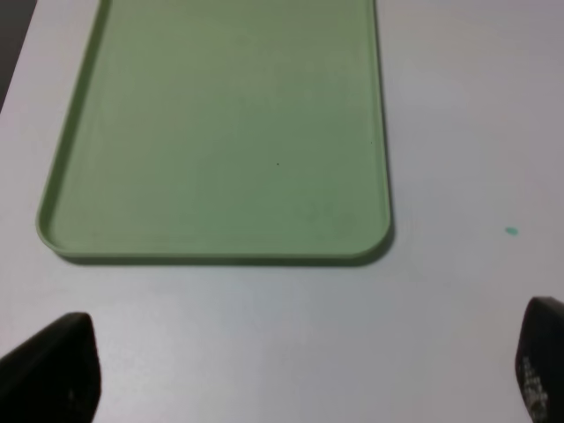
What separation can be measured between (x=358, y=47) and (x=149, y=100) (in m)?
0.196

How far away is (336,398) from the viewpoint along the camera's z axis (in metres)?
0.340

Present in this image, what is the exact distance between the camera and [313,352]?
0.355 m

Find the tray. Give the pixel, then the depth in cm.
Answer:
(221,132), 45.1 cm

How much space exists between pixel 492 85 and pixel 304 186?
0.195m

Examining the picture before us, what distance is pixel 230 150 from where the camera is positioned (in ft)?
1.447

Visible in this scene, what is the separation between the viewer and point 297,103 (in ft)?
1.525

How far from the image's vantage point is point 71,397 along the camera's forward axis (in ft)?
0.320

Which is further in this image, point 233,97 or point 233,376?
point 233,97

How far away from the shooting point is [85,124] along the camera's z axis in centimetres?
45.9

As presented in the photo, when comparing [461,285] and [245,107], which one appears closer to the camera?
[461,285]

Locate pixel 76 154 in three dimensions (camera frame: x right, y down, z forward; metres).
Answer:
(-0.169, -0.045, 0.443)

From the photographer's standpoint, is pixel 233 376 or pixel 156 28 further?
pixel 156 28

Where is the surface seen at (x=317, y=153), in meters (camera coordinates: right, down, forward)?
(0.029, -0.045, 0.436)

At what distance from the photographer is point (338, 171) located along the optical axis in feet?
1.401

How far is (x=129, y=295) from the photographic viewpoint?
380 mm

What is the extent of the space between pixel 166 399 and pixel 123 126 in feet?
0.757

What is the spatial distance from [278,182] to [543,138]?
0.218 meters
